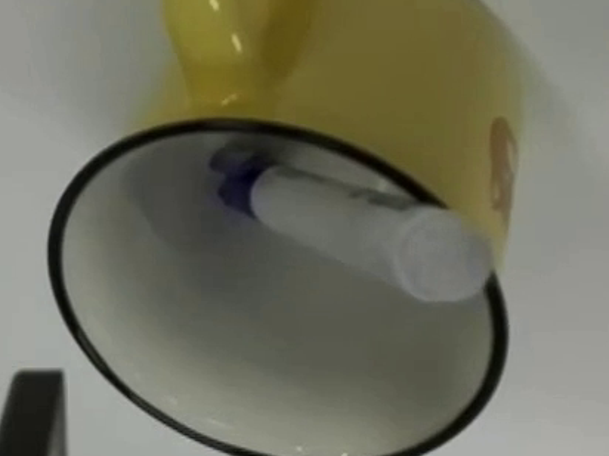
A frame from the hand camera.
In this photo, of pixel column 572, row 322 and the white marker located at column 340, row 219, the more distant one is pixel column 572, row 322.
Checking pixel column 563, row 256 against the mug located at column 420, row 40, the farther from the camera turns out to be pixel column 563, row 256.
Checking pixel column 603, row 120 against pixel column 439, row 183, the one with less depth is pixel column 439, row 183.
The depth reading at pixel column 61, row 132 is 32.0 centimeters.
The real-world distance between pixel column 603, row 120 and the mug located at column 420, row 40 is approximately 6.7 centimeters.
